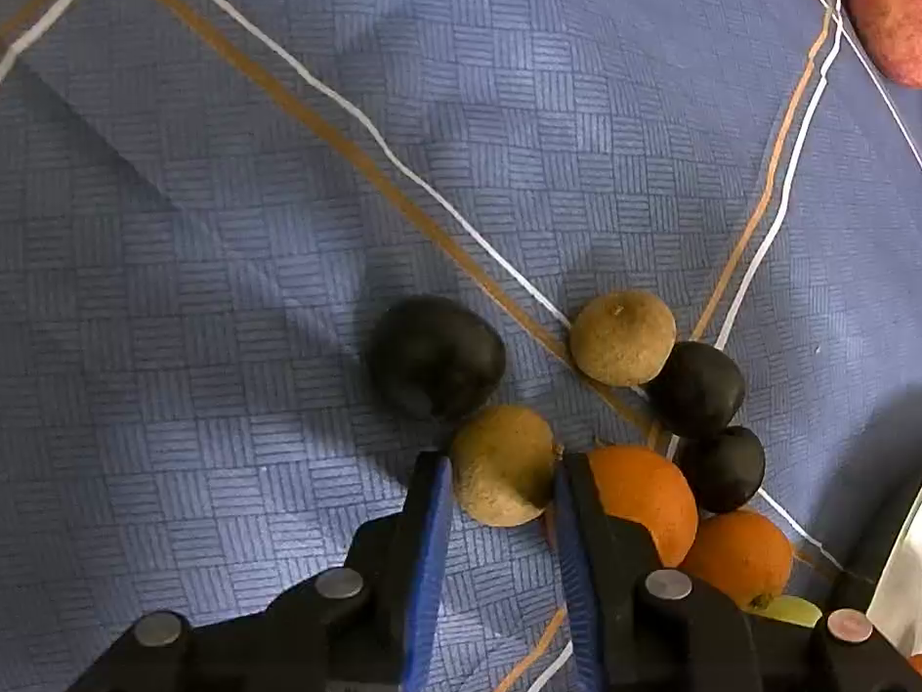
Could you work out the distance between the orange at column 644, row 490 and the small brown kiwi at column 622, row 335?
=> From the orange at column 644, row 490 to the small brown kiwi at column 622, row 335 it is 0.036 m.
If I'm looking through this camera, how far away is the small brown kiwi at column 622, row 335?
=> The small brown kiwi at column 622, row 335 sits 0.138 m from the camera.
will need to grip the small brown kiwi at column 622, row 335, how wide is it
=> The small brown kiwi at column 622, row 335 measures 0.026 m across.
